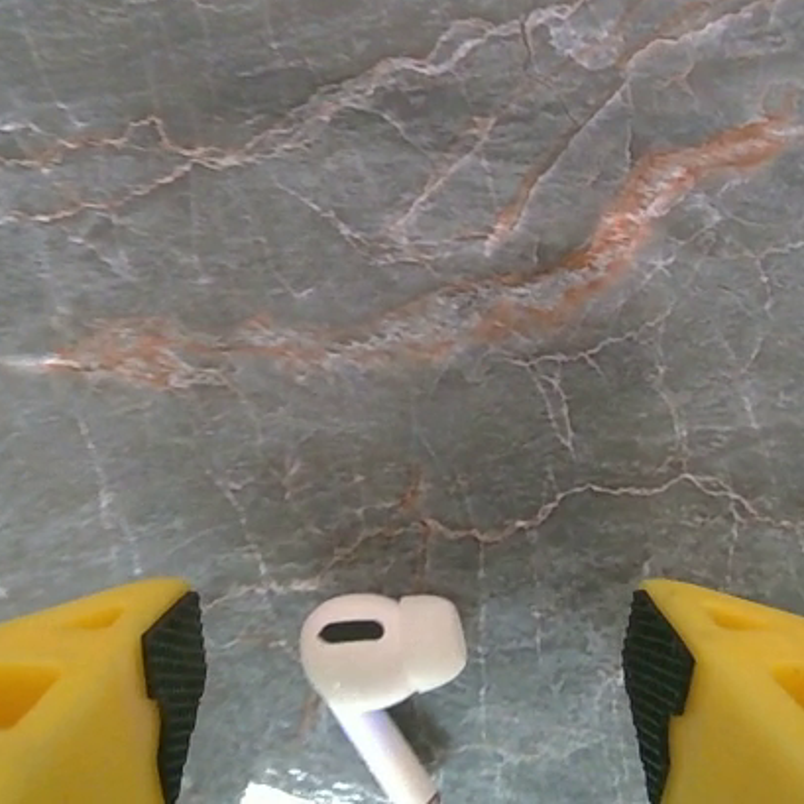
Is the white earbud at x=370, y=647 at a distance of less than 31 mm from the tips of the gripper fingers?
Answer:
Yep
